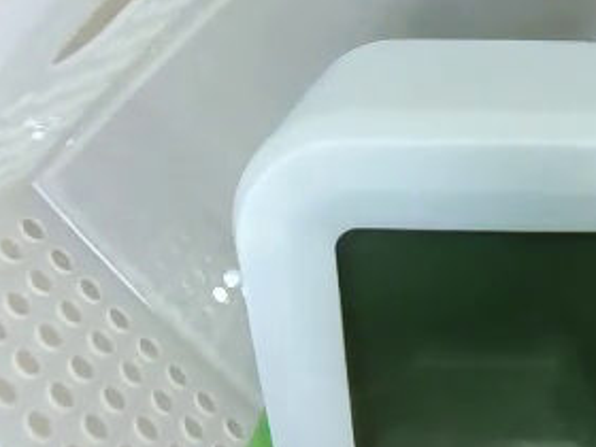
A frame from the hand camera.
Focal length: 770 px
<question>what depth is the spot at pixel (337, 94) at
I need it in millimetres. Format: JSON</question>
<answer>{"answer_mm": 96}</answer>
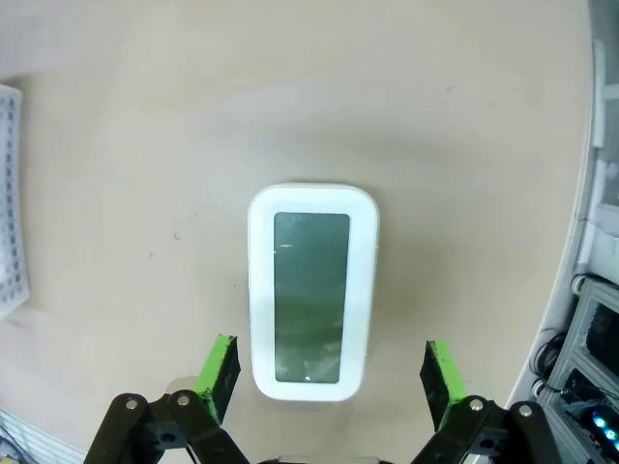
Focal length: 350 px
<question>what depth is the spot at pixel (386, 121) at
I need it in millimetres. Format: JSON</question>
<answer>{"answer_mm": 217}</answer>
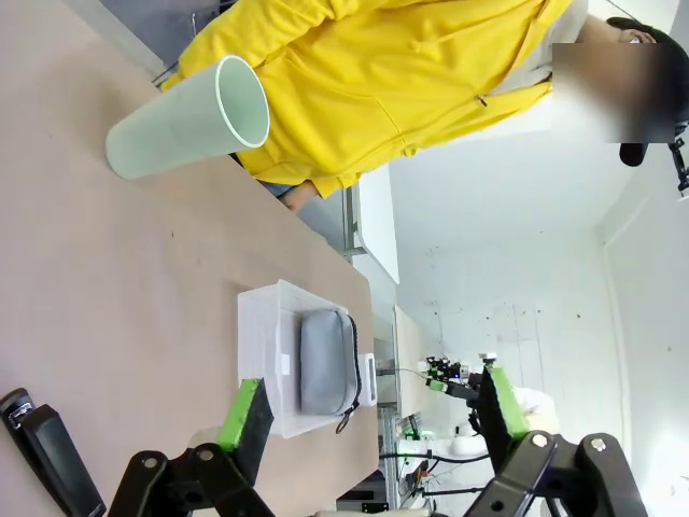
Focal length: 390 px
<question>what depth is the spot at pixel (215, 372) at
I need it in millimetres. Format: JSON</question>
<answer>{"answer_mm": 471}</answer>
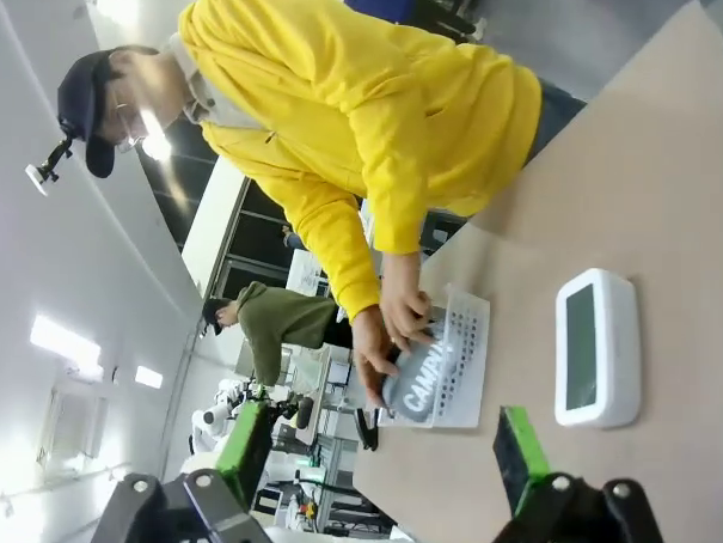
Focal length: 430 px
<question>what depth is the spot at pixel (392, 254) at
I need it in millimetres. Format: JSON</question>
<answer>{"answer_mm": 624}</answer>
